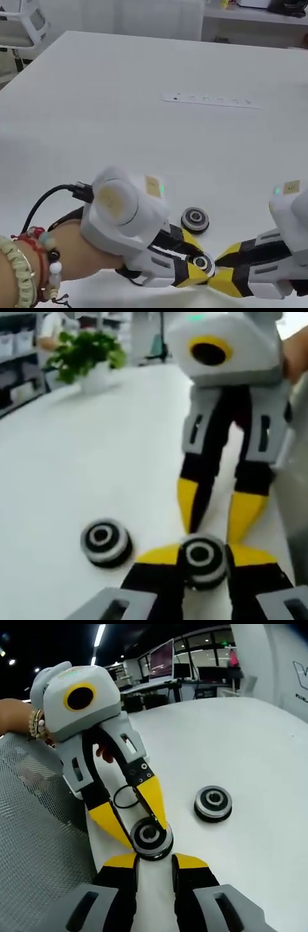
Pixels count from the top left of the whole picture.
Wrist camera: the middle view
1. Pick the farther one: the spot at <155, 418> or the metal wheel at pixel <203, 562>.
the spot at <155, 418>
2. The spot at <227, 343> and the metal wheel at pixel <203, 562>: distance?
about 0.138 m
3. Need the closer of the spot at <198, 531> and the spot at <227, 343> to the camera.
the spot at <227, 343>
